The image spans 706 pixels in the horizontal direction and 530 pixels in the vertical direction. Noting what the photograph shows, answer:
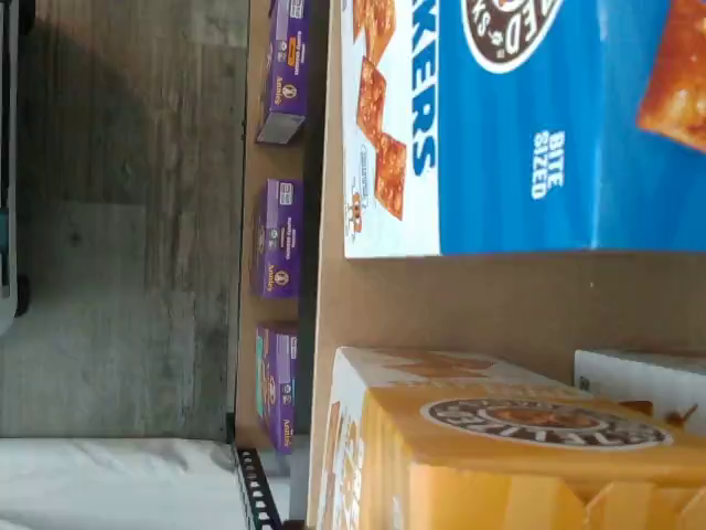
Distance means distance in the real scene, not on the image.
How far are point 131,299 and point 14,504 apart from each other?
0.319 m

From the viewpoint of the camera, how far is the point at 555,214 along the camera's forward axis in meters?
0.130

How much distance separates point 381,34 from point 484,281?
5.56 inches

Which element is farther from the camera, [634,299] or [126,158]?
[126,158]

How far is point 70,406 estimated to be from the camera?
3.195ft

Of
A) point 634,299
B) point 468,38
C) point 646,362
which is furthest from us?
point 634,299

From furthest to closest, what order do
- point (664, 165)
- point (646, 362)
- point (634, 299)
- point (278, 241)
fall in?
point (278, 241)
point (634, 299)
point (646, 362)
point (664, 165)

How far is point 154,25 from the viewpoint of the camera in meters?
1.002

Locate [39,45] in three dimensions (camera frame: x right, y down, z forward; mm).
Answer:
(-466, -332, 964)

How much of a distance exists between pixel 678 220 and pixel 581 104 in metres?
0.027

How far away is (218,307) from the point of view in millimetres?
1027

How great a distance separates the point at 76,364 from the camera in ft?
3.203

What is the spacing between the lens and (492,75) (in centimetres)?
16.1

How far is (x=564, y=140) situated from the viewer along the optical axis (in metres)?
0.129

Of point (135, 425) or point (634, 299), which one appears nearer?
point (634, 299)

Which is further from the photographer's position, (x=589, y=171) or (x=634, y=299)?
(x=634, y=299)

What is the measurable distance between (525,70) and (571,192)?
3.6 centimetres

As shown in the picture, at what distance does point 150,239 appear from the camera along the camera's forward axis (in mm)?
1001

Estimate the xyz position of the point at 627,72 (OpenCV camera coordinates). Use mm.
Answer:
(46, -36, 116)

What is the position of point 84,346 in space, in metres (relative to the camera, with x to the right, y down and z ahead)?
(-0.407, 0.101, 0.979)

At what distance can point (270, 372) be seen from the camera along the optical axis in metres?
0.811

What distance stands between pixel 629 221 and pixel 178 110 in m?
0.981

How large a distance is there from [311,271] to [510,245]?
21.2 centimetres
